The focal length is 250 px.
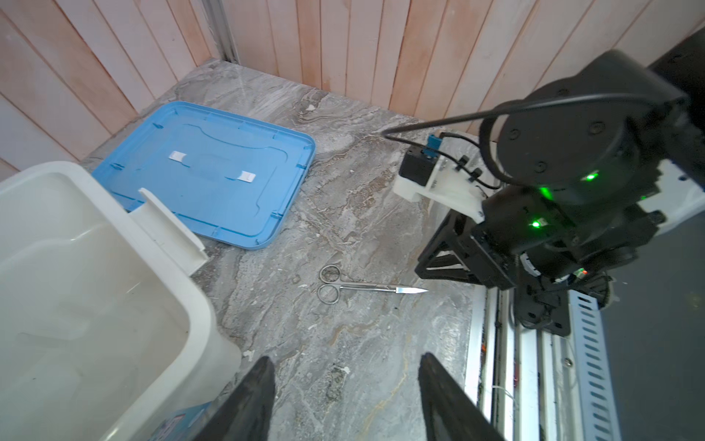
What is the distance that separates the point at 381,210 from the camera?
0.425 meters

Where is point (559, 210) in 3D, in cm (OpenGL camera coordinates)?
(16.9, 1.2, -19.3)

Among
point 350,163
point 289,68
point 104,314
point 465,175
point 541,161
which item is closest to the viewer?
point 541,161

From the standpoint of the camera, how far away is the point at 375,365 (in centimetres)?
31.0

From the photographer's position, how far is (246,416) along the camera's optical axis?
69mm

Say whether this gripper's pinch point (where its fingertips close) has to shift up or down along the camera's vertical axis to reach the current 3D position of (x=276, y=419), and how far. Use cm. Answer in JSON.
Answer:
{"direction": "down", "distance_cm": 15.2}

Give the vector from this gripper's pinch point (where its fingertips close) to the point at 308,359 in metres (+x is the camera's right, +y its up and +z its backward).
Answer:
(-0.046, -0.105, -0.216)

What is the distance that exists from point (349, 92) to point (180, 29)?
0.393m

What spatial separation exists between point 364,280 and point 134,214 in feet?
0.903

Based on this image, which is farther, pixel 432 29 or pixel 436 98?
pixel 436 98

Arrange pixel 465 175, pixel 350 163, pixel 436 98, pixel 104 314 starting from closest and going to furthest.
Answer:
pixel 465 175
pixel 104 314
pixel 350 163
pixel 436 98

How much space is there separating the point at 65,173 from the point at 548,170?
37.1 cm

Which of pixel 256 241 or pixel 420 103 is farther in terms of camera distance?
pixel 420 103

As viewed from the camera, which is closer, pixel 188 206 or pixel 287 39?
pixel 188 206

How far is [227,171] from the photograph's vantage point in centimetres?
44.3

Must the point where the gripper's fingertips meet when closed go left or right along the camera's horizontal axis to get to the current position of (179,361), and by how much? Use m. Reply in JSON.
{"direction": "left", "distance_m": 0.102}

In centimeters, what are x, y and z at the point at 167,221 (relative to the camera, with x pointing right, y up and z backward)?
(-15.9, 0.5, -22.1)

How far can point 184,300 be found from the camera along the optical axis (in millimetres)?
170

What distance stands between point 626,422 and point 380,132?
21.02 inches

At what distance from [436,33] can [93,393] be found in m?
0.737

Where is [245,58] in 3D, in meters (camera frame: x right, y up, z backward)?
(-0.272, 0.430, -0.674)

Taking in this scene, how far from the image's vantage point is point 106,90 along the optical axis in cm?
45.2

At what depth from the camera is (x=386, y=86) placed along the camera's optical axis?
23.49 inches

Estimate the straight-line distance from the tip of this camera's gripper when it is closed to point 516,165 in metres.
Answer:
0.156

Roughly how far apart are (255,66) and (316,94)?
0.798ft

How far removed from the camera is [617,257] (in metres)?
0.271

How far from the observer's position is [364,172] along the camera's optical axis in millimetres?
465
